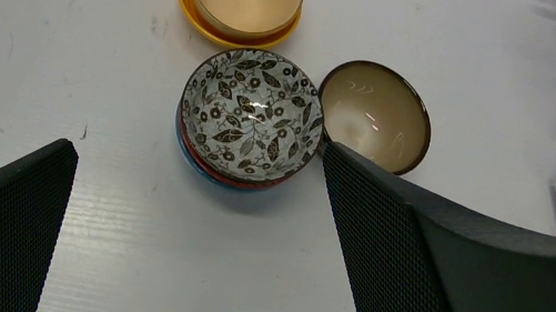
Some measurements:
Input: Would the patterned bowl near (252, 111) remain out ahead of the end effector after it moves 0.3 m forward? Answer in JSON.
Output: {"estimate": false}
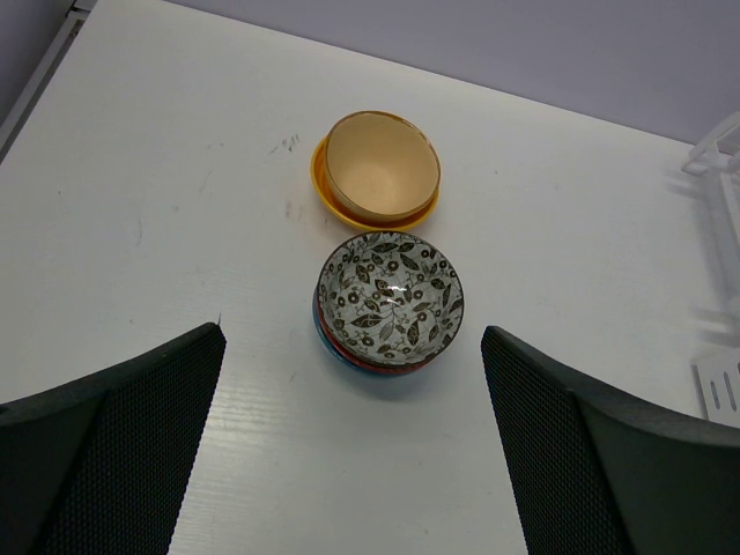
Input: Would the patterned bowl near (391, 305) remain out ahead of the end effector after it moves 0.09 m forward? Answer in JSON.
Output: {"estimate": true}
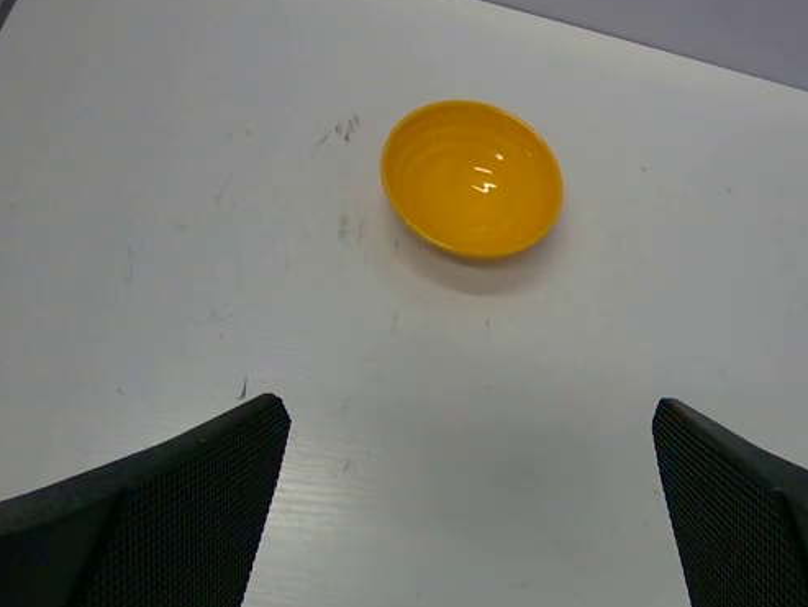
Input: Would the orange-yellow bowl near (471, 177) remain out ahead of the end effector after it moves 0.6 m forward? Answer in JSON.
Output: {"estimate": false}
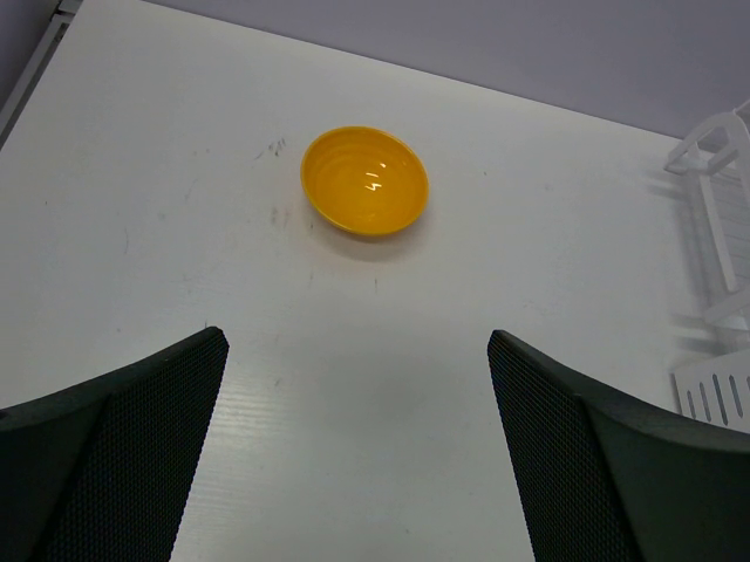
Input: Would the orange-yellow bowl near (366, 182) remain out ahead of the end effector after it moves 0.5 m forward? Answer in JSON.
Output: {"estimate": false}
